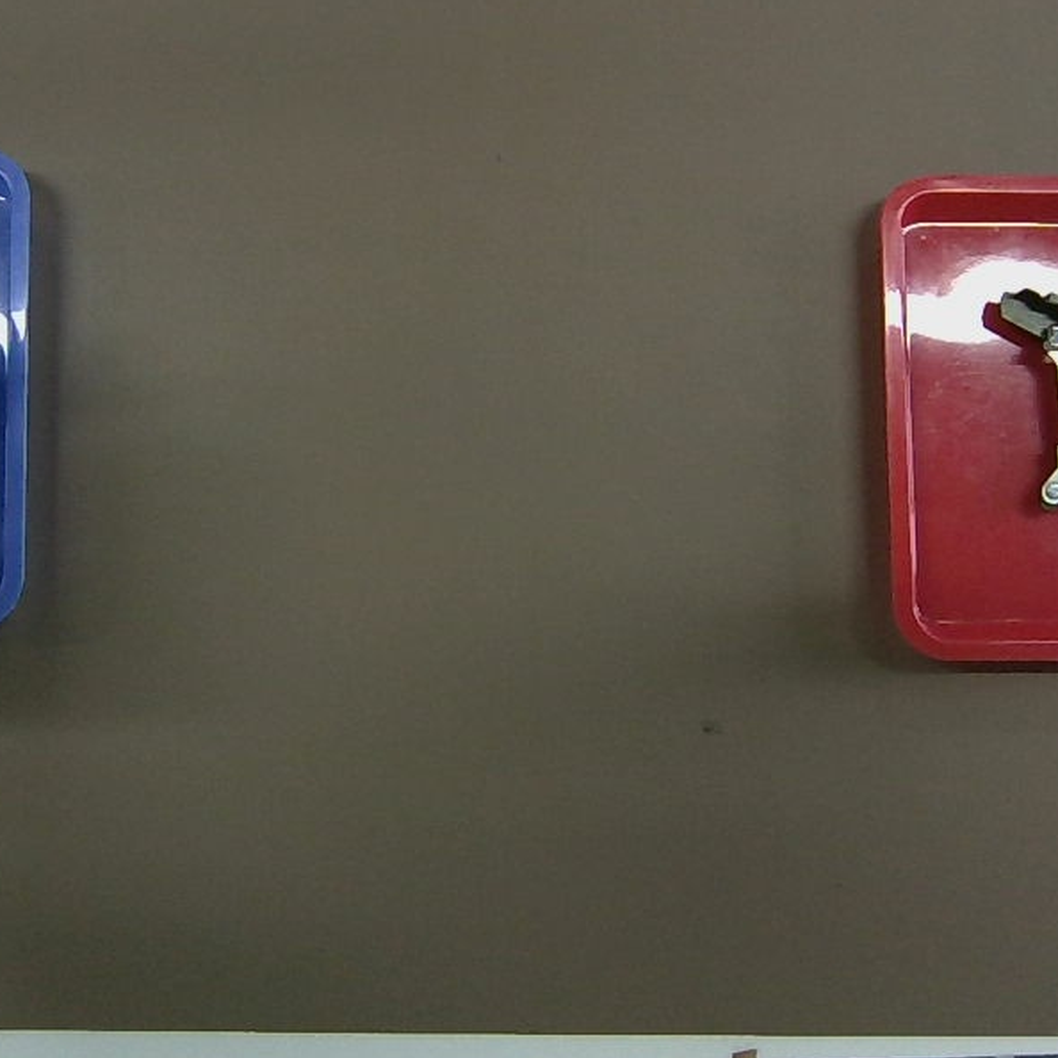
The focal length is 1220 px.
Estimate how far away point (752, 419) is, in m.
0.856
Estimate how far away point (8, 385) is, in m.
0.838
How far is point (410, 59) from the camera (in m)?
0.887
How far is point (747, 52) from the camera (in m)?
0.887
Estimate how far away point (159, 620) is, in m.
0.843
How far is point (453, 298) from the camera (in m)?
0.871
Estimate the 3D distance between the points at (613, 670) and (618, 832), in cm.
10.8
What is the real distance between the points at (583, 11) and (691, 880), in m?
0.616
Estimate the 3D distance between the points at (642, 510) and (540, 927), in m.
0.288
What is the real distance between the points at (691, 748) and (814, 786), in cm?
8.6
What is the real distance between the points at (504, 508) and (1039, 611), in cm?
37.5
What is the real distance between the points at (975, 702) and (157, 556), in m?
0.573
